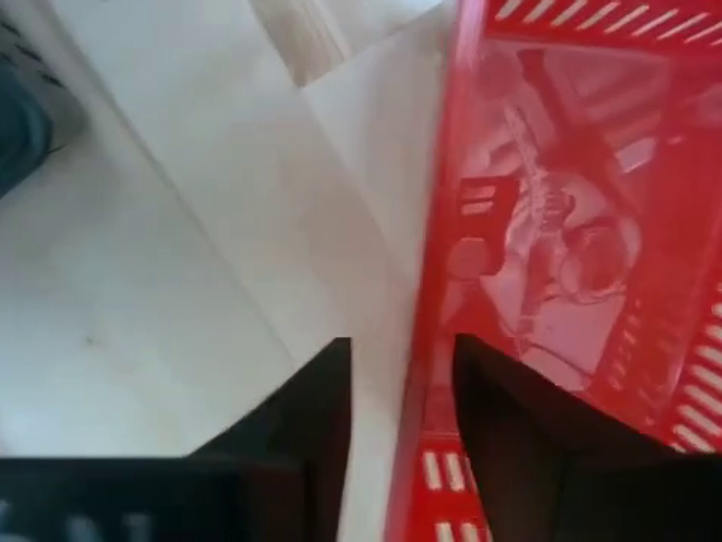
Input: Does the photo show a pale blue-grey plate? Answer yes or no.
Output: no
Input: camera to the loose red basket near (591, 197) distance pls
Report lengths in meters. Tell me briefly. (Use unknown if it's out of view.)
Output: The camera is separated from the loose red basket near (591, 197) by 0.150 metres.
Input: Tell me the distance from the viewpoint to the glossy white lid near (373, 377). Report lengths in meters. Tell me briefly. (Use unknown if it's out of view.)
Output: unknown
